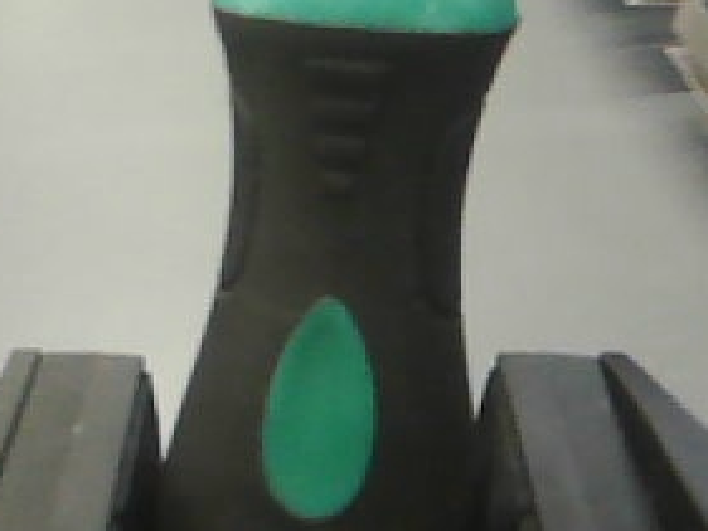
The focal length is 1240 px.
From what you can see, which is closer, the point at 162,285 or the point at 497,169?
the point at 162,285

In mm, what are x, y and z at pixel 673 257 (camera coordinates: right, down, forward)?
(448, -12, 1776)

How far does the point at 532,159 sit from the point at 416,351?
185.9 cm

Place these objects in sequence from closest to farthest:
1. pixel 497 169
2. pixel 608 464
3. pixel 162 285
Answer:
pixel 608 464 → pixel 162 285 → pixel 497 169

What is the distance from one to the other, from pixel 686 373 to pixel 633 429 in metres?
1.573

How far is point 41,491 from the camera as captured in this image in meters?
0.096

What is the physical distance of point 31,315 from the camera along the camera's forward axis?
1.721 m

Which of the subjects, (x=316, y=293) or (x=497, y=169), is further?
(x=497, y=169)

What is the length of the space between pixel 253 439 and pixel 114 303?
1.664 m

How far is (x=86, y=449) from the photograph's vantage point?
101mm

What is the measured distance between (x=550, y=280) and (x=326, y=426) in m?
1.668

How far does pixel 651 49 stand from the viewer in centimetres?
214.2

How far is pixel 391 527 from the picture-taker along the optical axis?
0.348 ft

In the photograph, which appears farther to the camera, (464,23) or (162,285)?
(162,285)

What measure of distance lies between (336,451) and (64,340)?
5.344 ft

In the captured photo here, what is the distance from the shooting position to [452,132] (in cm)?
10.9

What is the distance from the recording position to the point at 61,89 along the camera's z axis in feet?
6.900

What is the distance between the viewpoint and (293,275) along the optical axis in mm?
107

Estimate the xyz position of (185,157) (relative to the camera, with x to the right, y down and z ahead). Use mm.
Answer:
(-269, -171, 1962)

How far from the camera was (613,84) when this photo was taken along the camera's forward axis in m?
2.077

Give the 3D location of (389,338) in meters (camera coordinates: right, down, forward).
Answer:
(0.003, 0.006, 0.107)

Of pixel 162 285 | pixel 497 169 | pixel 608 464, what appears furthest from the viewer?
pixel 497 169
